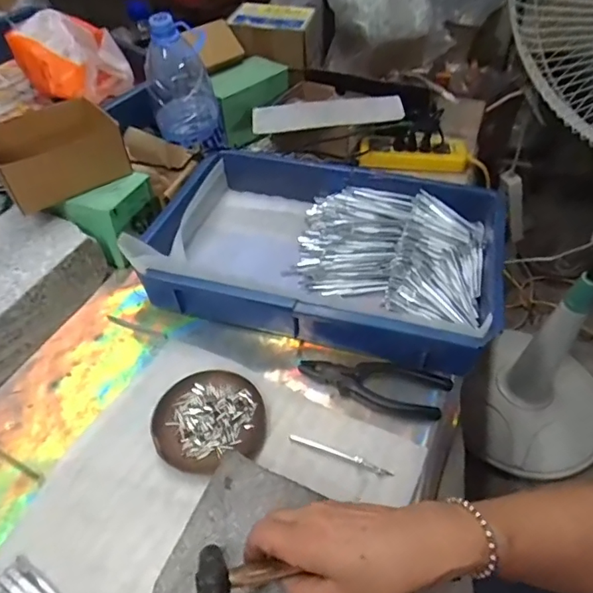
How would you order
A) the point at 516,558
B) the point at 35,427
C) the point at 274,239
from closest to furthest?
the point at 516,558 → the point at 35,427 → the point at 274,239

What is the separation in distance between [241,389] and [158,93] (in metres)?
0.477

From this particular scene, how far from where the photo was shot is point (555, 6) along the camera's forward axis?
585mm

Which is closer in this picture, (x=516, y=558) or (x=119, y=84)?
(x=516, y=558)

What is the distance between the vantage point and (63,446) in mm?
512

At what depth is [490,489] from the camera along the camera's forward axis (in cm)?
100.8

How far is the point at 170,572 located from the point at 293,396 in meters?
0.212

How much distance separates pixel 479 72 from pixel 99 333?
90.2 centimetres

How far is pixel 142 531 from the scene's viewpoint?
0.450 meters

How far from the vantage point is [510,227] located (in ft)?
4.150

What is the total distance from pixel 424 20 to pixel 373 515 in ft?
3.022

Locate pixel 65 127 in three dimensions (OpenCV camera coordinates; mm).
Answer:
(-302, -220, 633)

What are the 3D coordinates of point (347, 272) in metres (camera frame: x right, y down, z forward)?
(0.068, -0.031, 0.642)

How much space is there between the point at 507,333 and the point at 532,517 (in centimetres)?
100.9

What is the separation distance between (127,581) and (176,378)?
0.202m

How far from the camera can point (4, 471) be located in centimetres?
50.1

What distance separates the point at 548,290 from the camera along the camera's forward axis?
51.04 inches

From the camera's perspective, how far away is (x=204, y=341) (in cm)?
60.4

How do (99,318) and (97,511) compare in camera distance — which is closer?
(97,511)

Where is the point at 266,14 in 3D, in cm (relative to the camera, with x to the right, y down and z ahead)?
(-6.1, -57.1, 98.4)

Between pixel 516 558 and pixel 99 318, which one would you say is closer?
pixel 516 558

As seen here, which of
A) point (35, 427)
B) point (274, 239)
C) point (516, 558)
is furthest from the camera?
point (274, 239)

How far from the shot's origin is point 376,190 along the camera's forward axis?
0.715 metres
